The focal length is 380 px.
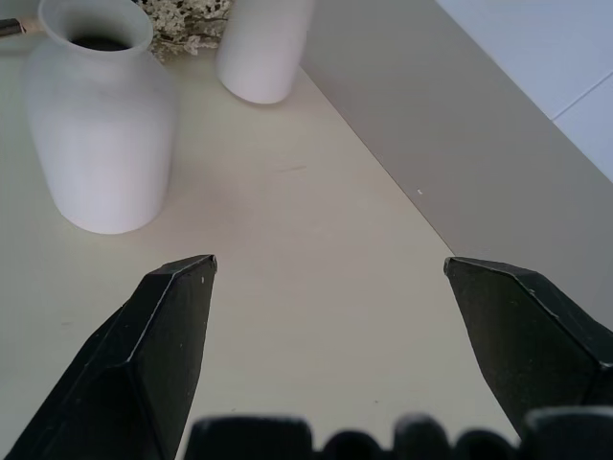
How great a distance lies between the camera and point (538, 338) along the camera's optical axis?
0.068 m

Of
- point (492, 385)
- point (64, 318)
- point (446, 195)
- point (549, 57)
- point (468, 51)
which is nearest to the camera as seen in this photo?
point (492, 385)

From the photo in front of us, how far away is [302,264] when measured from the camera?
0.333 meters

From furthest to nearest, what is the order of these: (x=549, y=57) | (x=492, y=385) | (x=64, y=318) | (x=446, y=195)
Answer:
(x=549, y=57), (x=446, y=195), (x=64, y=318), (x=492, y=385)

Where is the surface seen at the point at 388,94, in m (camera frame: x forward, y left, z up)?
(0.528, -0.120, 0.189)

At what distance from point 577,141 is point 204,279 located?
0.727 meters

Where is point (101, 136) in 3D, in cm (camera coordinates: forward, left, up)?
(19.2, 10.3, 4.8)

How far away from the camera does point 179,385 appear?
7.5 centimetres

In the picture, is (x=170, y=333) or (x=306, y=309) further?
(x=306, y=309)

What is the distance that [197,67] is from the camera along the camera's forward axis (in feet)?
1.300

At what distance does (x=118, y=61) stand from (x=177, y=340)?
153mm

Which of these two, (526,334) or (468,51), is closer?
(526,334)

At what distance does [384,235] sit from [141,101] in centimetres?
27.2

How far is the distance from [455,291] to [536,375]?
32 mm

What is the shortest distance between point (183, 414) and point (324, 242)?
0.931 ft

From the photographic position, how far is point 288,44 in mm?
337

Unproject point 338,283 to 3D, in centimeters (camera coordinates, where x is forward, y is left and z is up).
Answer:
(34.0, -3.2, -4.8)

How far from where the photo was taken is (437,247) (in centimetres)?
42.0

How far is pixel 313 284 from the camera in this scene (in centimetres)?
32.8

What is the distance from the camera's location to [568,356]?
0.062 meters

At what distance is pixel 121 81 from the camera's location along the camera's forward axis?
0.181 metres

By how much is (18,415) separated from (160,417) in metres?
0.209
